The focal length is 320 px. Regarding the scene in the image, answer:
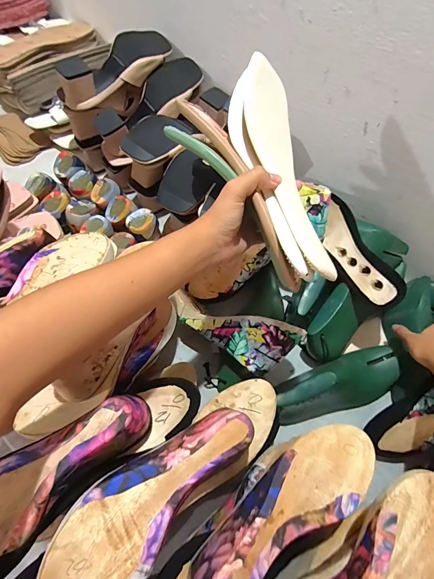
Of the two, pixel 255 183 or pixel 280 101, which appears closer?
pixel 255 183

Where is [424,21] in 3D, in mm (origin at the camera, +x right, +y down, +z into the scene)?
(238, -307, 370)

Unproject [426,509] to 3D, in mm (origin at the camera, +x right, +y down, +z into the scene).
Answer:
(191, 200, 295)

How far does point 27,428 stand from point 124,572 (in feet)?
0.656

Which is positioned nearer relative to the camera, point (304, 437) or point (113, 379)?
point (304, 437)

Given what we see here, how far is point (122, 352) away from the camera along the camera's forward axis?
40.6 centimetres

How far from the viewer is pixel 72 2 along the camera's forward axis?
83.0 centimetres

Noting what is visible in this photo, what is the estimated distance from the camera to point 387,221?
23.36 inches

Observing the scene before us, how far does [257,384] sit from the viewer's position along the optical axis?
16.73 inches

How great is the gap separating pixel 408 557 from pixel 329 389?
0.212m

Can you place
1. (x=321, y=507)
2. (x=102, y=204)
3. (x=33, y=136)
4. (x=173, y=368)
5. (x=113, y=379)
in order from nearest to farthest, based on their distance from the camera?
(x=321, y=507) < (x=113, y=379) < (x=173, y=368) < (x=102, y=204) < (x=33, y=136)

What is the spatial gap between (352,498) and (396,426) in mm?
214

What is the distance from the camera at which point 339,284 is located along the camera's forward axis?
525mm

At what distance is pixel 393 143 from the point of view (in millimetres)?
485

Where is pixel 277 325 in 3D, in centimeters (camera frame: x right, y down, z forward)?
(8.3, 4.9, 44.3)

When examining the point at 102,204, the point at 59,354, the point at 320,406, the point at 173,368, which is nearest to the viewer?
the point at 59,354

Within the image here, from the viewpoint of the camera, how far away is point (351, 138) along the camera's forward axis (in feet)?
1.742

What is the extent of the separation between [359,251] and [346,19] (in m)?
0.311

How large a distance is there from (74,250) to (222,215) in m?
0.208

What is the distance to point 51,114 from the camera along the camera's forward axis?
0.730 meters

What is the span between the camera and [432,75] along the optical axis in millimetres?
399

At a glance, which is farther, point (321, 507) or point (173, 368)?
point (173, 368)

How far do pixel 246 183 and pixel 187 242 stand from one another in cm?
7.7
